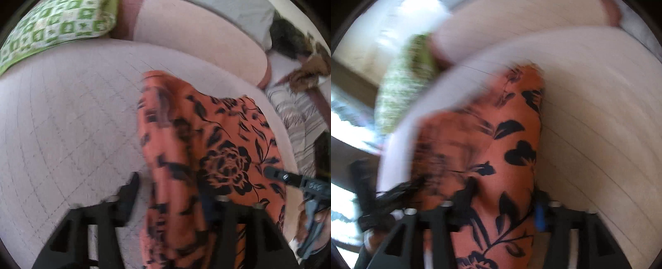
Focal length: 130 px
The segment joining the pale back cushion near (x=196, y=41) and the spot at (x=222, y=91) has a length of 229 millimetres.
The segment joining the spot at (x=100, y=63) and the quilted pale sofa seat near (x=72, y=124) has a length of 147 millimetres.
The segment joining the spot at (x=113, y=81) and the spot at (x=108, y=44) has a length of 165 millimetres.
The segment joining the spot at (x=227, y=84) and the spot at (x=85, y=124) has a length of 364 millimetres.
